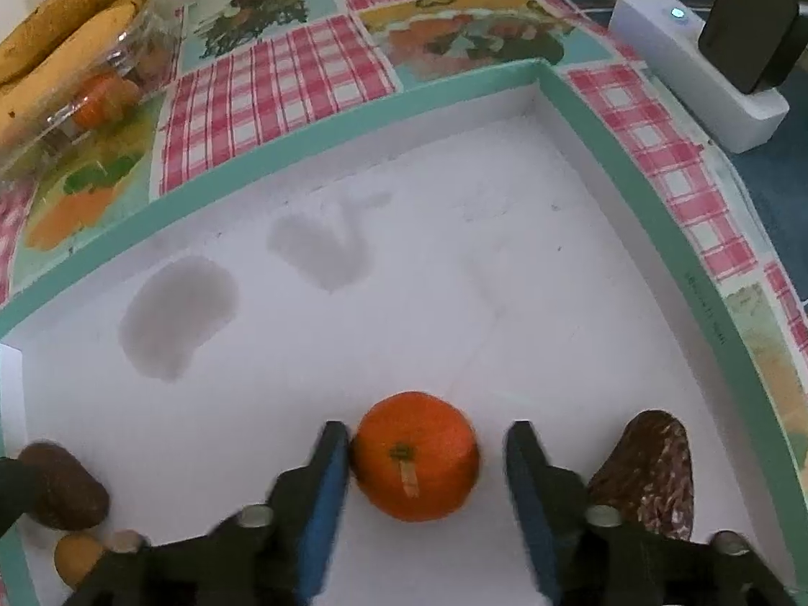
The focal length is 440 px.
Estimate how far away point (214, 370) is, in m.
0.143
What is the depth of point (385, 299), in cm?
14.7
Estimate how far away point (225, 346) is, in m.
0.146
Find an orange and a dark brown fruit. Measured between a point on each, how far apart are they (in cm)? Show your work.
Orange: at (412, 450), depth ≈ 10.3 cm
Dark brown fruit: at (644, 480), depth ≈ 9.9 cm
Offset across the image ≈ 6.1 cm
Depth offset = 10.3 − 9.9 = 0.4 cm
Distance = √(offset across the image² + depth offset²) = √(6.1² + 0.4²) = 6.1 cm
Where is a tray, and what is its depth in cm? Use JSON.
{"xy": [464, 252], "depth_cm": 15.1}
